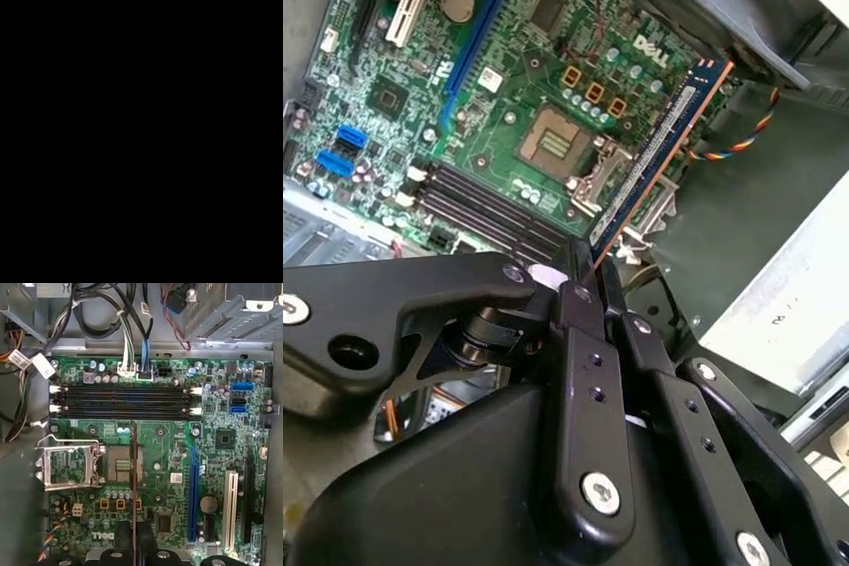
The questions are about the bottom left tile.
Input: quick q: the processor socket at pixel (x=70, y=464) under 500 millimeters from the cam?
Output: Yes
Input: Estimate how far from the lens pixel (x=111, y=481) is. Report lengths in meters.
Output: 0.356 meters
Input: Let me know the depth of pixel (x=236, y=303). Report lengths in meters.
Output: 0.221 meters
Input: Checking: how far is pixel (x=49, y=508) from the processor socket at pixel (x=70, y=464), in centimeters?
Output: 5.7 centimeters
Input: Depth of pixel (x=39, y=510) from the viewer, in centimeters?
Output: 34.4 centimeters
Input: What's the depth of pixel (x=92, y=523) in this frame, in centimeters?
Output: 35.1 centimeters
